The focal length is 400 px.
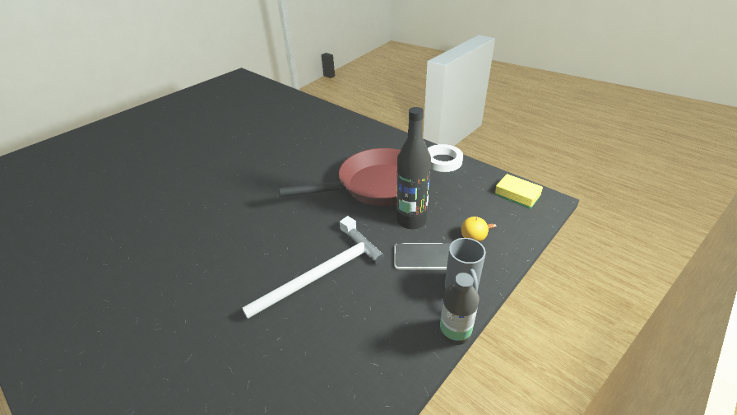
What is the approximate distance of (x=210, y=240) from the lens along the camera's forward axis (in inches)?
39.27

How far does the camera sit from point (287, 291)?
84.2 cm

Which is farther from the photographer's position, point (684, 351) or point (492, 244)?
point (492, 244)

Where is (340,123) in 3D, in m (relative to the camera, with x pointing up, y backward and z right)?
(0.294, -1.424, -0.097)

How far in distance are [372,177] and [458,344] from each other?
0.557 metres

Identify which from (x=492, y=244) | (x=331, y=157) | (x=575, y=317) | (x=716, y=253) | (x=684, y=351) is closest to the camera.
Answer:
(x=684, y=351)

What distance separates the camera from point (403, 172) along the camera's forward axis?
0.901m

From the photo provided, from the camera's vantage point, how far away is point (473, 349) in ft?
5.468

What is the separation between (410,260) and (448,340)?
20.9cm

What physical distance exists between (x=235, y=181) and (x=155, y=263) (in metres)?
0.332

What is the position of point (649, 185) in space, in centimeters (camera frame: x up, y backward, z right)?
(13.2, -244.2, 169.8)

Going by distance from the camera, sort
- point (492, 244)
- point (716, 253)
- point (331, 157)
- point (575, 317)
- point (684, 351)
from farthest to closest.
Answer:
point (575, 317) → point (331, 157) → point (492, 244) → point (716, 253) → point (684, 351)

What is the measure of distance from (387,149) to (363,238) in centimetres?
36.4

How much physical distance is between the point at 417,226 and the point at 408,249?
0.082 meters

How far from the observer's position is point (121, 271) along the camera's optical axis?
92.9cm

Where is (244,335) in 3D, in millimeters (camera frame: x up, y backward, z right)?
(-249, -788, -241)

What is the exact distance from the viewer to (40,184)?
1.210 m

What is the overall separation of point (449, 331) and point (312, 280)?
0.308 meters

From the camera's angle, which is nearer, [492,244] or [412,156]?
[412,156]

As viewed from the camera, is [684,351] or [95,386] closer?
[684,351]

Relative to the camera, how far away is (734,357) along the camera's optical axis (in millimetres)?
416

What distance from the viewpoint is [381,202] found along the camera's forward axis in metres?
1.052

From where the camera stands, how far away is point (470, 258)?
844mm
